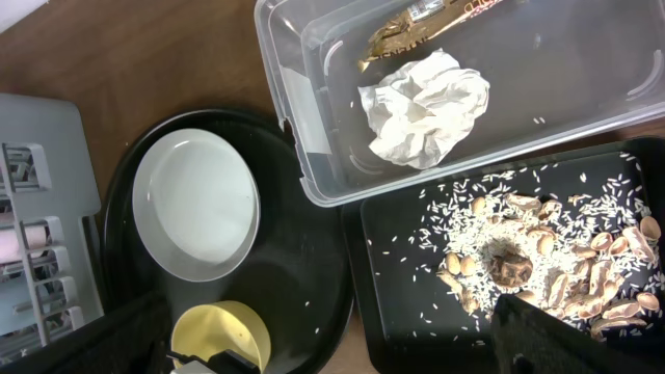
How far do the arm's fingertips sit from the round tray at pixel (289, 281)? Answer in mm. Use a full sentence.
The distance separating the round tray from the fingertips is 313 millimeters.
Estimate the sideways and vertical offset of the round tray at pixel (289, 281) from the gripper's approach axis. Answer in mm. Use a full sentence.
In the end effector's frame, pointing the fingers straight at the round tray at pixel (289, 281) calls for a shift of 49 millimeters left and 194 millimeters down.
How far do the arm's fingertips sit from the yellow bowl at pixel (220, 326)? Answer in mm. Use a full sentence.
The distance separating the yellow bowl from the fingertips is 371 millimeters.
